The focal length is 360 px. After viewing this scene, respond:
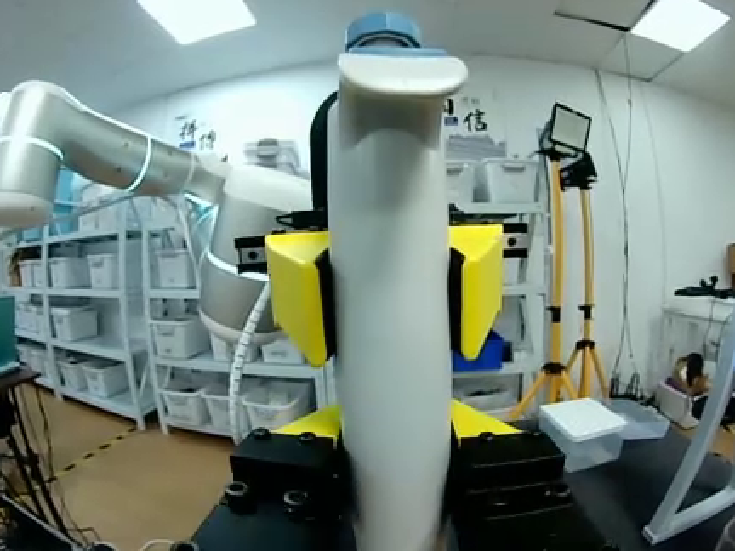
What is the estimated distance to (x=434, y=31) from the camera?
6.485 ft

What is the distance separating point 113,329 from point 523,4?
12.871 feet

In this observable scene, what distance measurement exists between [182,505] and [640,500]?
175.7 centimetres

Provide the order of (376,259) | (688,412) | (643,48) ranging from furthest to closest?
1. (643,48)
2. (688,412)
3. (376,259)

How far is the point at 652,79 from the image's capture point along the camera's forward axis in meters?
1.96

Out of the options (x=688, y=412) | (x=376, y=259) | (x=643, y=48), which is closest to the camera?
(x=376, y=259)

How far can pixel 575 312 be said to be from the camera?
211.1cm

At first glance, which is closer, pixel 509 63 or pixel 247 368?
pixel 247 368

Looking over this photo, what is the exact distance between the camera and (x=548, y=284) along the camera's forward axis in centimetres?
166.5

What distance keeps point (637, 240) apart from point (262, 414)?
2767 mm

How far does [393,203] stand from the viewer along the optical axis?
0.07 meters

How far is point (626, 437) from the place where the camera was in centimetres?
41.0

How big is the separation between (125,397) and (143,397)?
285 millimetres

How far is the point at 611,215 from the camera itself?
82.39 inches

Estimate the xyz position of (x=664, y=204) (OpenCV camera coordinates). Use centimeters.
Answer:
(228.8, -55.4, 204.6)

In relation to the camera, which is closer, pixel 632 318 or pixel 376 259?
pixel 376 259

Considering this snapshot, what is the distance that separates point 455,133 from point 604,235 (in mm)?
1276

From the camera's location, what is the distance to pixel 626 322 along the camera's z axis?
2.09 m

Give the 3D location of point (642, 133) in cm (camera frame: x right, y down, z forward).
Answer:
(214.0, -113.6, 205.5)

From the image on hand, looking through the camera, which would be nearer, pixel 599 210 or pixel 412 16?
pixel 412 16

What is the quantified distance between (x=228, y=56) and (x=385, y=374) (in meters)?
2.84

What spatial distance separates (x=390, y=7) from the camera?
5.695 feet

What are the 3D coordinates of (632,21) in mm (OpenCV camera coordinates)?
(1659, -1667, 1391)
